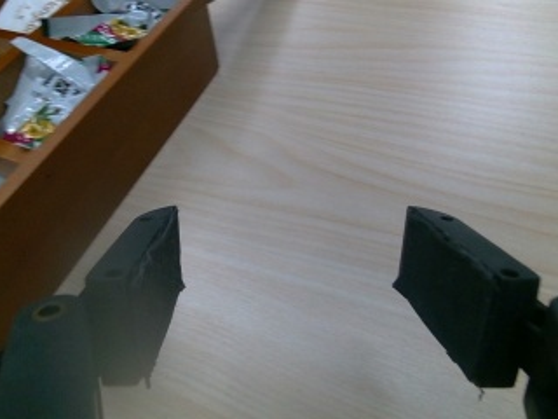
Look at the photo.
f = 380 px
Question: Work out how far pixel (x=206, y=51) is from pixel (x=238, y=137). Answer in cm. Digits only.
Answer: 5.8

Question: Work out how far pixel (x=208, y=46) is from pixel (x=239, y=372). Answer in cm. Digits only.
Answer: 17.9

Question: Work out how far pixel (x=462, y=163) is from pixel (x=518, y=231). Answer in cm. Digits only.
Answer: 4.1

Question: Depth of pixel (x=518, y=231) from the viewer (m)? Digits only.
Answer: 0.170

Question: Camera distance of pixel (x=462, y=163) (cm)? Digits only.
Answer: 19.1

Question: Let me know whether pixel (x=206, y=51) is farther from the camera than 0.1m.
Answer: yep

